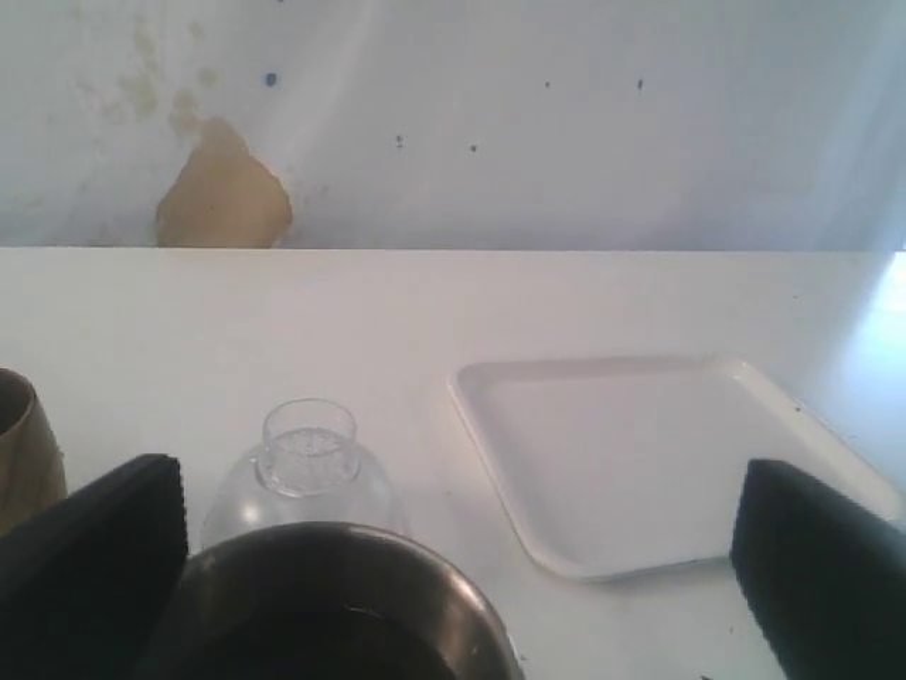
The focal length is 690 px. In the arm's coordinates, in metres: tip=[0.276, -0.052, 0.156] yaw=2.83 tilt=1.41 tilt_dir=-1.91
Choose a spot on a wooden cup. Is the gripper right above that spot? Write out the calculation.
Wooden cup: at (21, 446)
Spot straight below the gripper: below the picture
Gap right in the picture ≈ -0.151 m
Gap up in the picture ≈ 0.120 m
Picture right, in the arm's axes = (cos(yaw), sin(yaw)) = (cos(2.83), sin(2.83)) = (-0.952, 0.307)
Picture up, in the arm's axes = (-sin(yaw), cos(yaw)) = (-0.307, -0.952)
Move = gap right * picture right + gap up * picture up = -0.151 * (-0.952, 0.307) + 0.120 * (-0.307, -0.952) = (0.107, -0.161) m
New position = tip + move = (0.276, -0.052) + (0.107, -0.161) = (0.383, -0.213) m
Length of the move = sqrt(0.107^2 + (-0.161)^2) = 0.193 m
Lined up (within 0.02 m)? 0.193 >= 0.02, so no
